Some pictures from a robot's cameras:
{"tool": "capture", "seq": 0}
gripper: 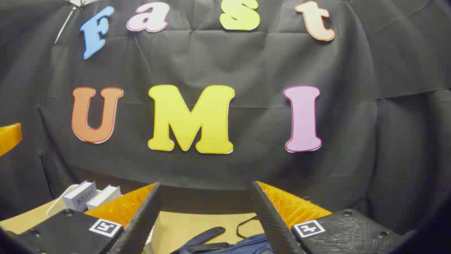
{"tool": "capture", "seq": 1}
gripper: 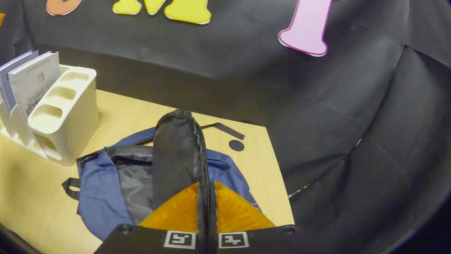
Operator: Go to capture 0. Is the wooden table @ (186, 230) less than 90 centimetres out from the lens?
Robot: Yes
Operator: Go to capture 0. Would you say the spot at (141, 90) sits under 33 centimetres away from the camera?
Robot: No
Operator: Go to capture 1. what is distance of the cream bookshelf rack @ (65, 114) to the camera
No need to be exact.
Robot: The camera sees the cream bookshelf rack @ (65, 114) at a depth of 28 centimetres.
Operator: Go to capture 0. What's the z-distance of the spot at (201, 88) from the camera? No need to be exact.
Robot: Seen from the camera, the spot at (201, 88) lies at a depth of 73 centimetres.
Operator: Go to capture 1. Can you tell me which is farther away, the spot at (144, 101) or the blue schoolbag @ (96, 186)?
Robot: Depth comparison of the spot at (144, 101) and the blue schoolbag @ (96, 186): the farther is the spot at (144, 101).
